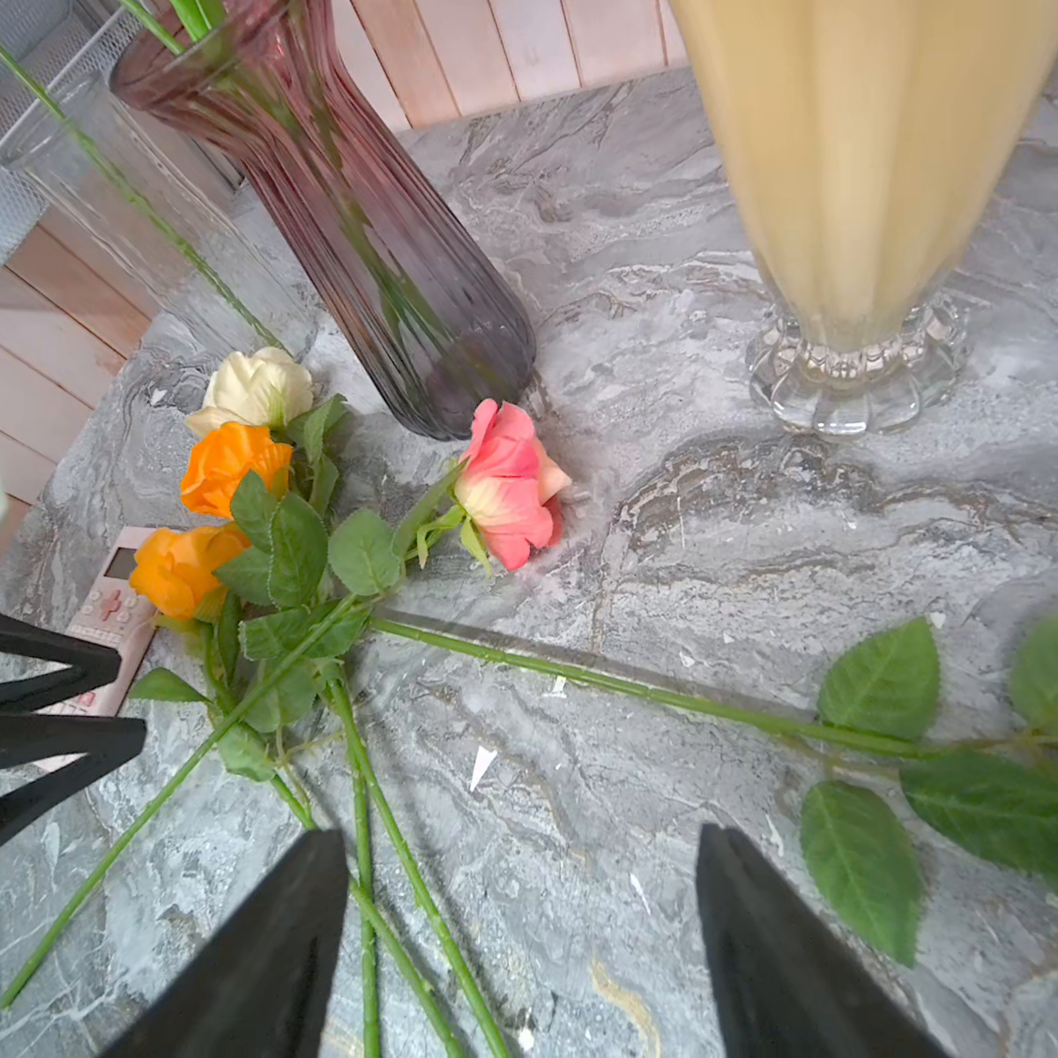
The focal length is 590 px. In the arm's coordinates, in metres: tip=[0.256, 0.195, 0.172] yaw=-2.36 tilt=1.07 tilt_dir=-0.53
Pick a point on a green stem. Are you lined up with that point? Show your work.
Green stem: pixel (332, 692)
Spot straight below the gripper: (708, 890)
Offset right in the image ≈ -0.179 m
Offset up in the image ≈ 0.084 m
Image right, in the arm's axes = (cos(yaw), sin(yaw)) = (cos(-2.36), sin(-2.36)) = (-0.710, -0.704)
Image up, in the arm's axes = (-sin(yaw), cos(yaw)) = (0.704, -0.710)
Move = offset right × image right + offset up × image up = -0.179 × (-0.710, -0.704) + 0.084 × (0.704, -0.710) = (0.186, 0.066) m
Target = tip + move = (0.256, 0.195) + (0.186, 0.066) = (0.442, 0.261) m
Length of the move = √(0.186² + 0.066²) = 0.197 m
Lined up (within 0.02 m)? 0.197 ≥ 0.02, so no
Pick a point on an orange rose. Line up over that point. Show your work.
Orange rose: pixel (238, 450)
Spot straight below the gripper: (708, 890)
Offset right in the image ≈ -0.246 m
Offset up in the image ≈ 0.223 m
Image right, in the arm's axes = (cos(yaw), sin(yaw)) = (cos(-2.36), sin(-2.36)) = (-0.710, -0.704)
Image up, in the arm's axes = (-sin(yaw), cos(yaw)) = (0.704, -0.710)
Move = offset right × image right + offset up × image up = -0.246 × (-0.710, -0.704) + 0.223 × (0.704, -0.710) = (0.332, 0.015) m
Target = tip + move = (0.256, 0.195) + (0.332, 0.015) = (0.588, 0.210) m
Length of the move = √(0.332² + 0.015²) = 0.332 m
Lined up to begin with (within 0.02 m)? 0.332 ≥ 0.02, so no
